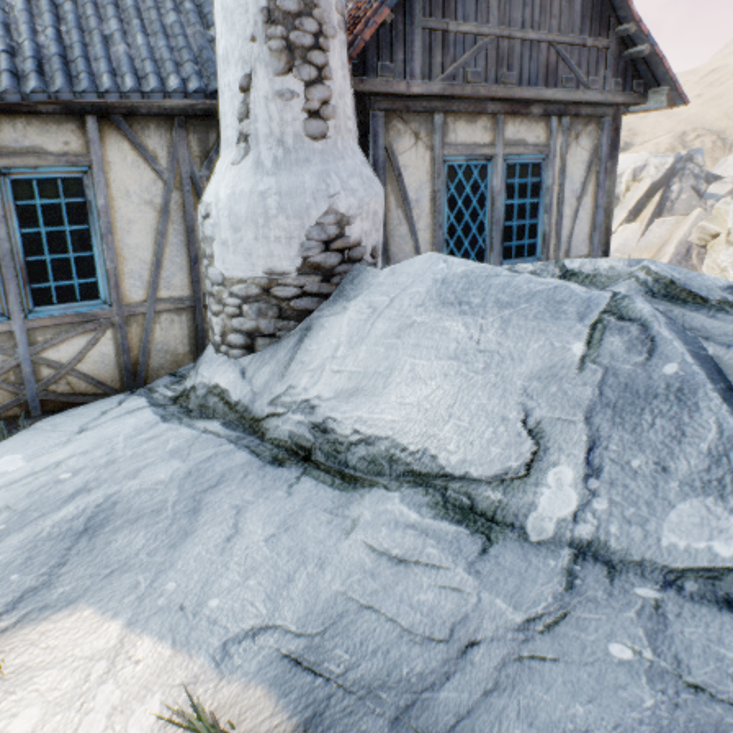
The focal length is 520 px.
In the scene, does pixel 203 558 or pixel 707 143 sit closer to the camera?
pixel 203 558

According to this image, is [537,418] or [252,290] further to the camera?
[252,290]

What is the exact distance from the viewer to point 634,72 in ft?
21.3

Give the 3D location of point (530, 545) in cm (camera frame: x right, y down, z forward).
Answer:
(76, 83, 262)

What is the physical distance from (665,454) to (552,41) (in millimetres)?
5111

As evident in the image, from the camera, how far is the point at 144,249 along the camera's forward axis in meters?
4.96

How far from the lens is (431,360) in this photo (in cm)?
345

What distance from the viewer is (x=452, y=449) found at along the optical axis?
3063mm

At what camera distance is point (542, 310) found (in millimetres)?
3288

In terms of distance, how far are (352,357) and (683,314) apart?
211cm

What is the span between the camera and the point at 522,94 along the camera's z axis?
5.68 meters

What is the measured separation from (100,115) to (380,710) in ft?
16.2

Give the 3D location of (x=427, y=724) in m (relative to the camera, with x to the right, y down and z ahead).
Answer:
(0.21, 1.25, 2.00)

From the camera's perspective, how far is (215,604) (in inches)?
99.0

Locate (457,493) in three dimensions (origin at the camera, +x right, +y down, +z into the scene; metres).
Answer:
(0.47, 0.66, 2.91)

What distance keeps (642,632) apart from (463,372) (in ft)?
5.04

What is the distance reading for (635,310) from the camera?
3.08 m

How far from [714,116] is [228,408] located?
2430 inches

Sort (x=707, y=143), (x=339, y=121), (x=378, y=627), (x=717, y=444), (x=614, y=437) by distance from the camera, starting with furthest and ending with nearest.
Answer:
(x=707, y=143)
(x=339, y=121)
(x=614, y=437)
(x=717, y=444)
(x=378, y=627)

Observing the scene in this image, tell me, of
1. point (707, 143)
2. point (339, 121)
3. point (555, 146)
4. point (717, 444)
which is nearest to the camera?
point (717, 444)

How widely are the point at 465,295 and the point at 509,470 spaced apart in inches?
50.1

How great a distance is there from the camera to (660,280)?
3.63 m

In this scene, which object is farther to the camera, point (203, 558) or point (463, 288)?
point (463, 288)
